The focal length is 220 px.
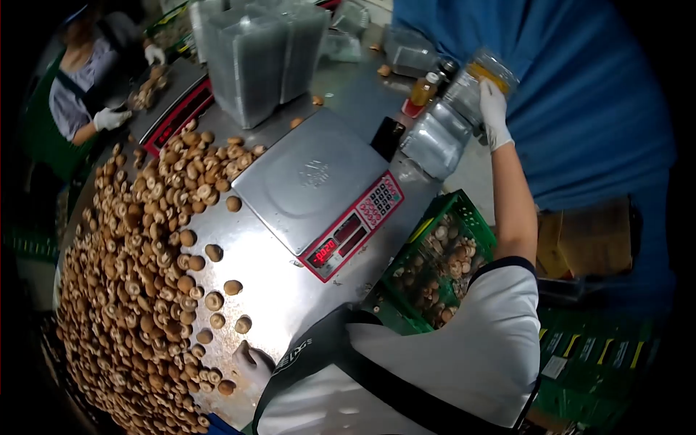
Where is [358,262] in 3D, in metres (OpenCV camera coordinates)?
(0.034, 0.112, 0.558)

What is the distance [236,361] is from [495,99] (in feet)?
2.711

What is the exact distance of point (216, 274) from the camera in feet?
1.619

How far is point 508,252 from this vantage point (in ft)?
0.897

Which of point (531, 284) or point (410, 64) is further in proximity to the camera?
point (410, 64)

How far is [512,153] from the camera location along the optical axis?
29.3 centimetres

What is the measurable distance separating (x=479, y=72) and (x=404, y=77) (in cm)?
29.3

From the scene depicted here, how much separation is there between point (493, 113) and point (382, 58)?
60.3 centimetres

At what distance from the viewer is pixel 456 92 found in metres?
0.588

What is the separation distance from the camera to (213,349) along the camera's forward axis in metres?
0.447

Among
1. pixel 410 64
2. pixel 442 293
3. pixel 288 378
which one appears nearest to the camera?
pixel 288 378

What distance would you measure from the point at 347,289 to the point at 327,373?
0.313m

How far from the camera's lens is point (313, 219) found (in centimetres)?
45.3

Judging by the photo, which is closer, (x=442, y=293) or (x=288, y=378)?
(x=288, y=378)

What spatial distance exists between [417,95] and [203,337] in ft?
2.974

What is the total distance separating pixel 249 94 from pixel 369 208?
388 mm

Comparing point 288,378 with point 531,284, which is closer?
point 531,284

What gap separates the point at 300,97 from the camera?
24.85 inches

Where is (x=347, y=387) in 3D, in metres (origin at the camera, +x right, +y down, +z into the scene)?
(0.003, 0.195, 0.202)

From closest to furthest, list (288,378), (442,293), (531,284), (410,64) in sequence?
(531,284), (288,378), (410,64), (442,293)

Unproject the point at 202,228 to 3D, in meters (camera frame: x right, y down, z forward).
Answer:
(-0.376, 0.027, 0.505)

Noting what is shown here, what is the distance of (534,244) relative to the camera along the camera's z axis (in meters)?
0.255

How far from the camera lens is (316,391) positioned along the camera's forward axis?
211 millimetres
